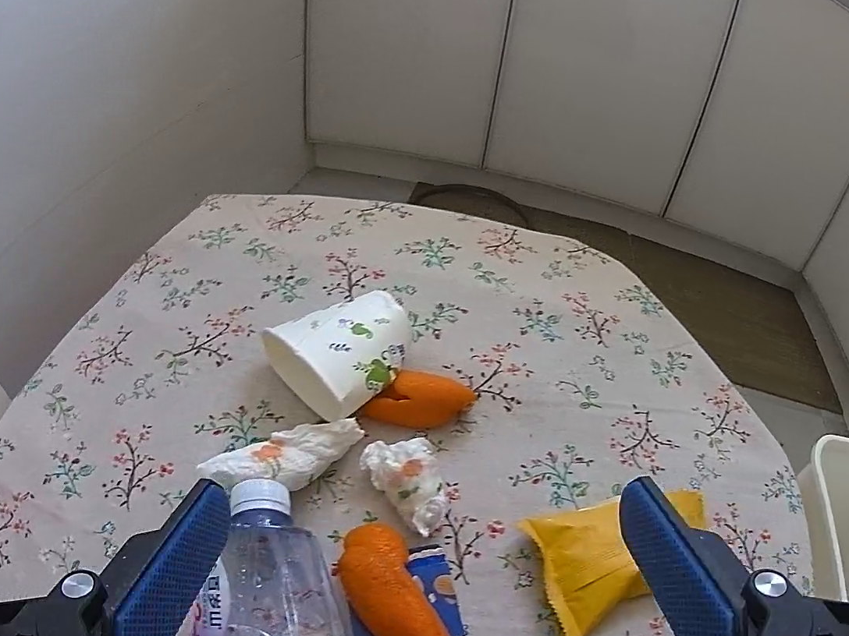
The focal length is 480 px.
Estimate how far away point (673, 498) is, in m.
0.26
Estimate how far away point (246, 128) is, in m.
0.74
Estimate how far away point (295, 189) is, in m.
1.01
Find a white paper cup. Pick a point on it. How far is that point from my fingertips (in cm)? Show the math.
Where the fingertips would meet: pixel (426, 477), depth ≈ 13.1 cm
White paper cup: pixel (339, 354), depth ≈ 27.6 cm
Ahead = object depth - fingertip depth = 27.6 - 13.1 = 14.5 cm
Right of the fingertips ≈ -5.1 cm
Down from the fingertips ≈ -3.3 cm
Total distance = √(ahead² + right² + down²) = √(14.5² + (-5.1)² + (-3.3)²) = 15.7 cm
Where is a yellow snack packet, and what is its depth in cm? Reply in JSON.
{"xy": [590, 569], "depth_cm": 22.7}
